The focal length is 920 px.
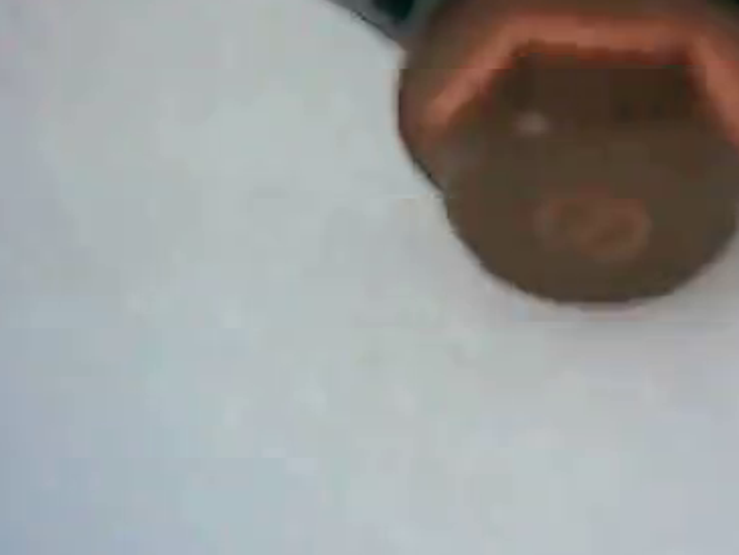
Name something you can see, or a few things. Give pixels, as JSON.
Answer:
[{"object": "copper bolt", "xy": [594, 140]}]

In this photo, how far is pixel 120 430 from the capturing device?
0.424ft

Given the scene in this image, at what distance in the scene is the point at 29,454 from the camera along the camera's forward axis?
0.128 meters

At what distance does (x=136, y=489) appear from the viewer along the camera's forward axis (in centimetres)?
13.7

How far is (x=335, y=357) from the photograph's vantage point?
0.132 metres
